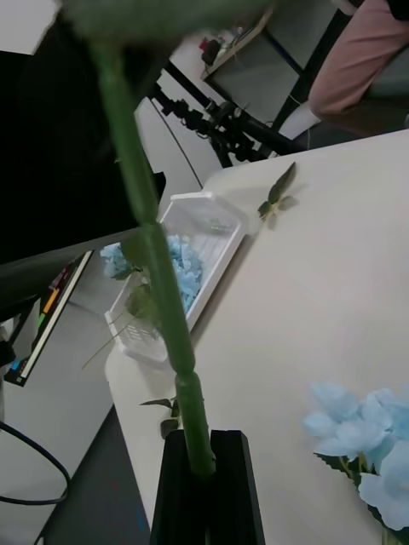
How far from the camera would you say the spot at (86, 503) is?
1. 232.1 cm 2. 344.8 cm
1
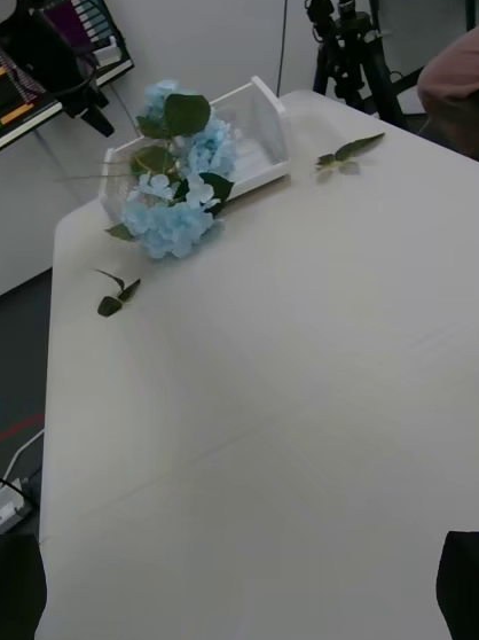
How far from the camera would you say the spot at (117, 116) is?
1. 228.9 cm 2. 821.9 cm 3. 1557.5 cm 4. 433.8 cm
1
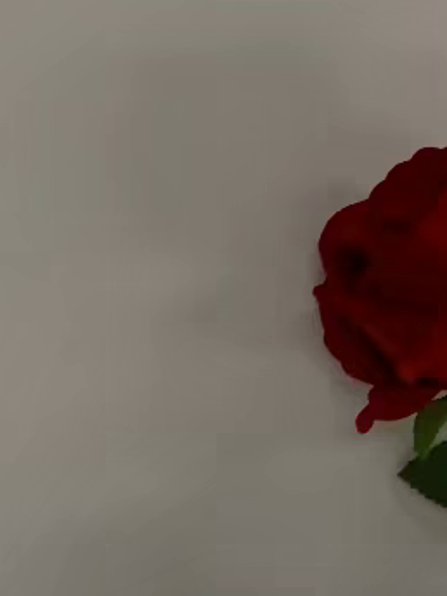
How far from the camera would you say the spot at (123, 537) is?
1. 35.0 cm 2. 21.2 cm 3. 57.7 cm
2
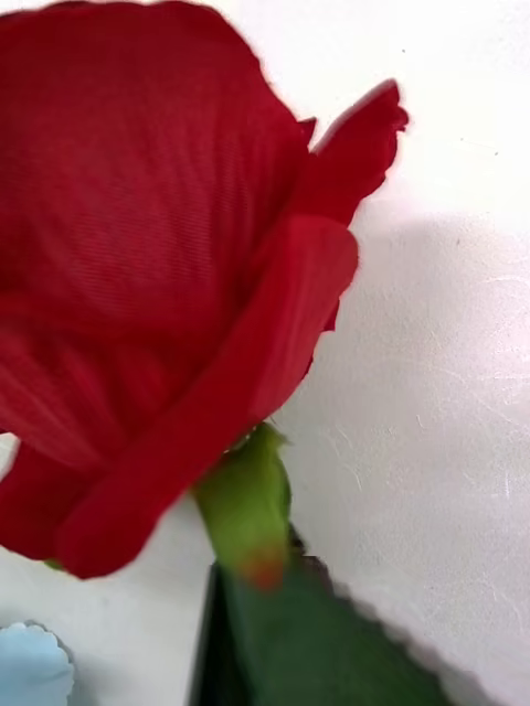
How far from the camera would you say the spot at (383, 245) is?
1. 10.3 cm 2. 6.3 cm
1
